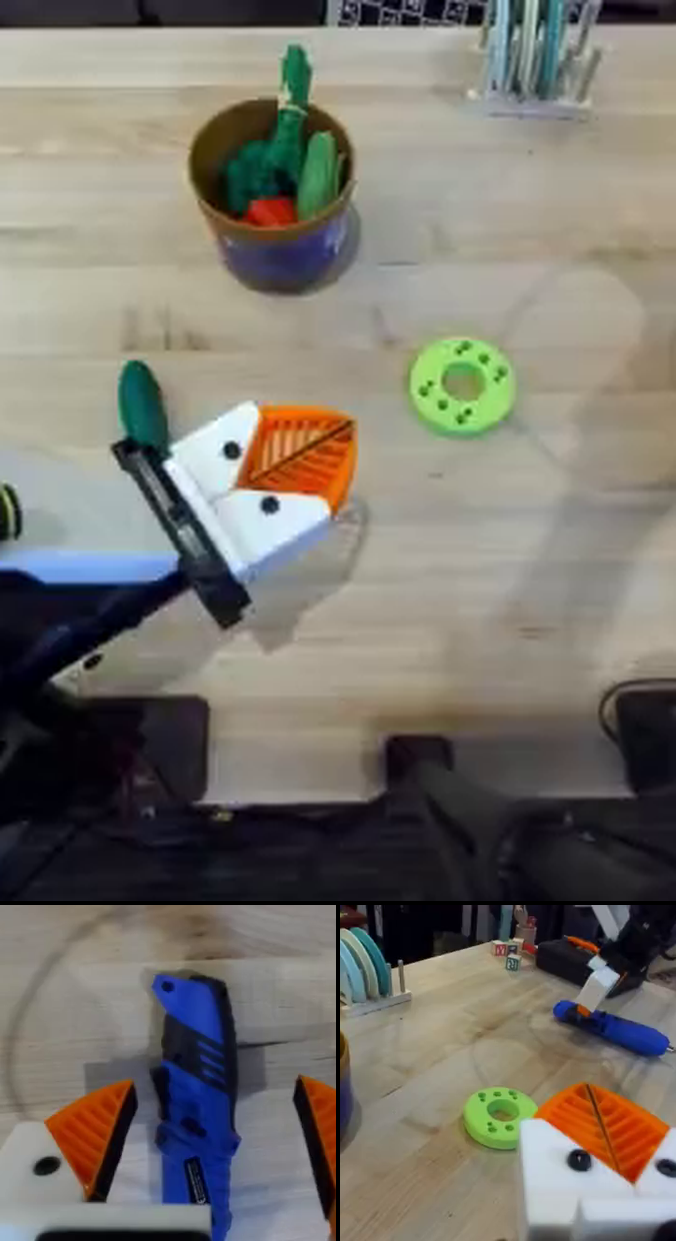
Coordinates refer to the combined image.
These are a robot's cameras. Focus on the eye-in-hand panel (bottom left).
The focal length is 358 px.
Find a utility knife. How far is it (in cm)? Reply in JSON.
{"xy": [192, 1114], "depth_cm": 21.5}
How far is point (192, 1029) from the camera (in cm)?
20.6
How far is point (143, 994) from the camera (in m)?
0.23
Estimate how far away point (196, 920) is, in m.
0.23
